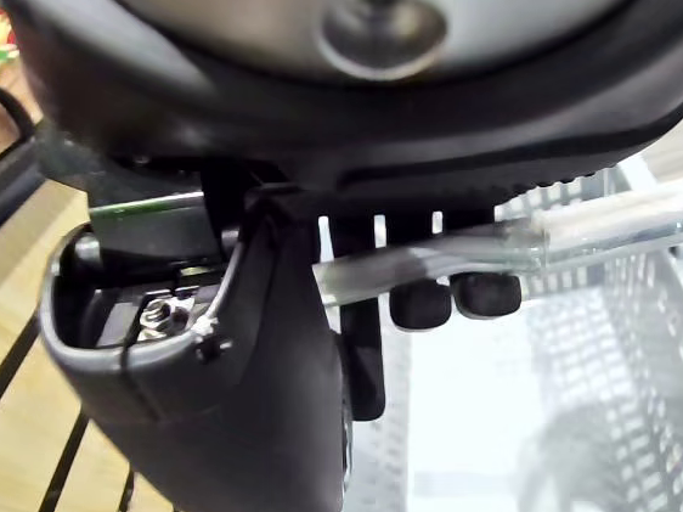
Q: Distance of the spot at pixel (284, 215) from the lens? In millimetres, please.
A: 68 mm
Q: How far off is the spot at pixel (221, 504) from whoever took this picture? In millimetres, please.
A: 67 mm
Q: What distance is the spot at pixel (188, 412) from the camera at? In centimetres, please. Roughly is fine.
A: 5 cm
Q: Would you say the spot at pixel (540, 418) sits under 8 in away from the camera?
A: no
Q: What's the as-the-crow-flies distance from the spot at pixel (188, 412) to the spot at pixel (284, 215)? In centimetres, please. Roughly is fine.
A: 3 cm
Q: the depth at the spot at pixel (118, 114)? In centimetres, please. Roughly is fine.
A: 5 cm
